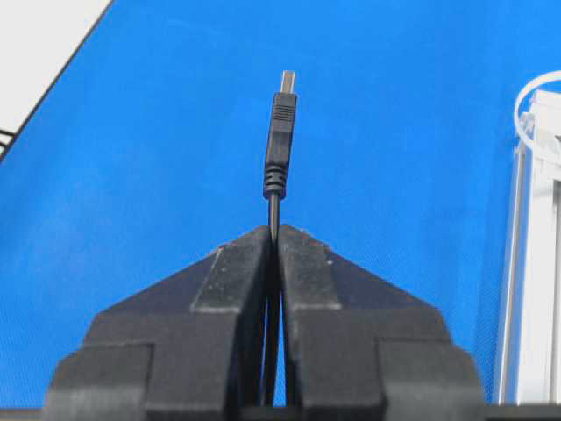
How far away from the viewer does the plug at column 280, row 132 sit? Give it in millimetres.

169 mm

Which one is more distant from the lens: the point at column 435, row 358 or the point at column 193, row 117?

The point at column 193, row 117

How far into the scene is the point at column 167, row 223, counting from the camera? Give it in millimetres.

288 mm

What's the distance to the point at column 403, row 202 from the camera position? Give it in millimetres.

298 mm

